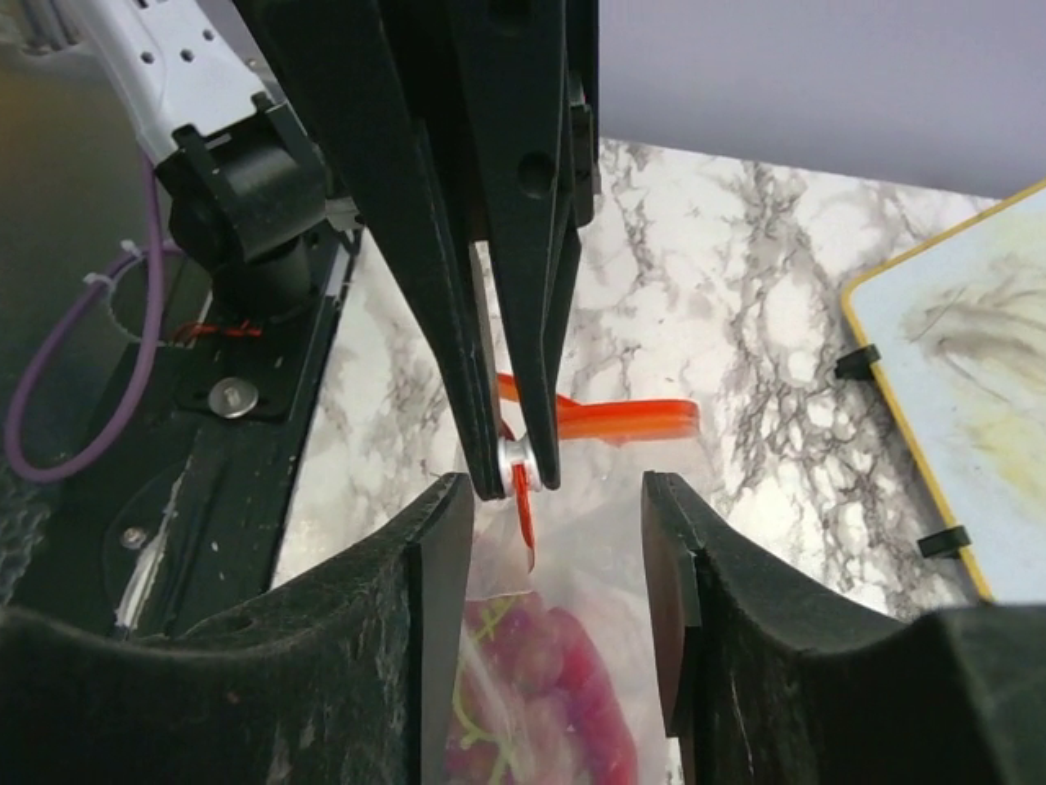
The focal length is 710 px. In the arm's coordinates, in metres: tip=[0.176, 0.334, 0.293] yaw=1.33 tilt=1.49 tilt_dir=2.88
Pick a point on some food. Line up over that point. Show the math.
Food: at (536, 731)
Going straight down, the gripper lands at: (480, 727)
Gap right in the picture ≈ 0.029 m
Gap up in the picture ≈ -0.003 m
Picture right, in the arm's axes = (cos(yaw), sin(yaw)) = (cos(1.33), sin(1.33)) = (0.238, 0.971)
Picture up, in the arm's axes = (-sin(yaw), cos(yaw)) = (-0.971, 0.238)
Move = gap right × picture right + gap up × picture up = 0.029 × (0.238, 0.971) + (-0.003) × (-0.971, 0.238) = (0.010, 0.027) m
Target = tip + move = (0.176, 0.334) + (0.010, 0.027) = (0.186, 0.361) m
Distance to move = √(0.010² + 0.027²) = 0.029 m
Already lined up (within 0.02 m)? 0.029 ≥ 0.02, so no
